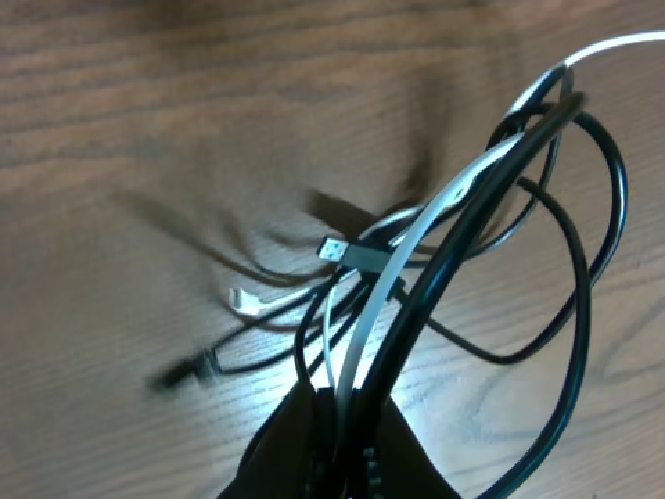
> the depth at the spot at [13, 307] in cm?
23.1cm
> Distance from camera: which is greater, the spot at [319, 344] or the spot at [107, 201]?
The spot at [319, 344]
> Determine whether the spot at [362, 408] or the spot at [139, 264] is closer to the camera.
The spot at [362, 408]
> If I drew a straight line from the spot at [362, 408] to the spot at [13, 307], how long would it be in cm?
22.6cm
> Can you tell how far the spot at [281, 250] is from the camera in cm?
24.7cm
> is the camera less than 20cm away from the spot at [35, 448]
No
